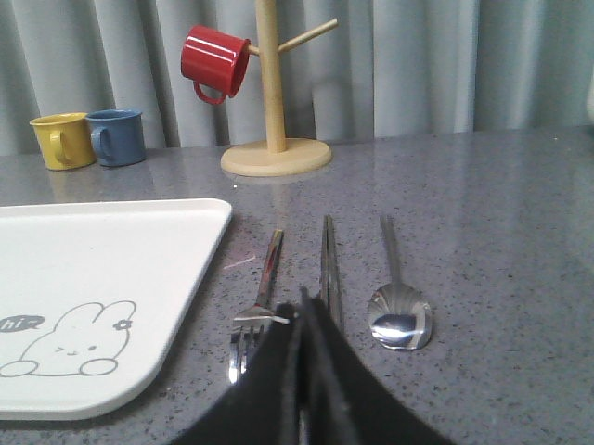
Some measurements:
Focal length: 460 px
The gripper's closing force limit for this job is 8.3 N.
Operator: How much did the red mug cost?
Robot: The photo can't tell.
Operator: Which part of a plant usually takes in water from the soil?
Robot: The roots usually take in water from the soil.
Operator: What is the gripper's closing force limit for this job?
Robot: The closing force limit is 8.3 N.
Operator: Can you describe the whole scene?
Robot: A white tray lies on the left of a dark speckled surface, with some metal cutlery laid out beside it. Behind them, a red mug hangs on a wooden stand, and a yellow mug and a blue mug sit at the back left. A pale, pleated-looking backdrop is behind everything, and a dark, blurry shape pokes in at the bottom of the view.
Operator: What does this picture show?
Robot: It shows a dark speckled countertop with cutlery, a white tray, a wooden mug stand holding a red mug, and a yellow and a blue mug.
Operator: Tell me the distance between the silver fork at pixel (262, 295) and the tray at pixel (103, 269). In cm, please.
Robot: 13.9 cm or so.
